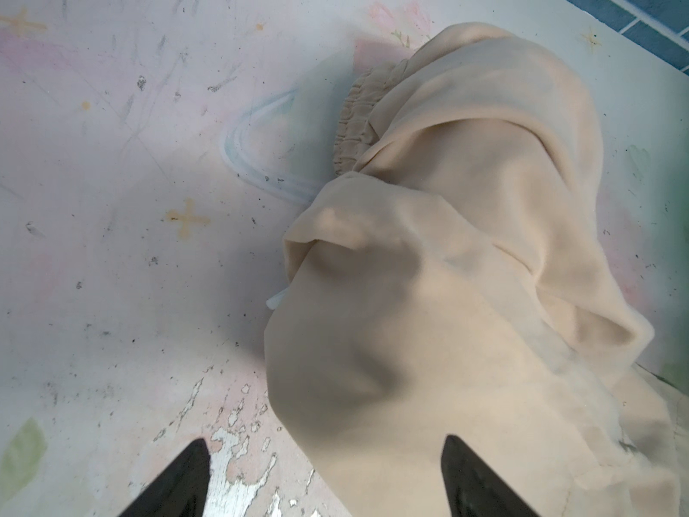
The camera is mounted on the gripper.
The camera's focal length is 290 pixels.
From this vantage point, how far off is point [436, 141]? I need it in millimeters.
147 millimeters

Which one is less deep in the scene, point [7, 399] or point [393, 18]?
Point [7, 399]

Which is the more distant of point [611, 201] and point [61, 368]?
Point [611, 201]

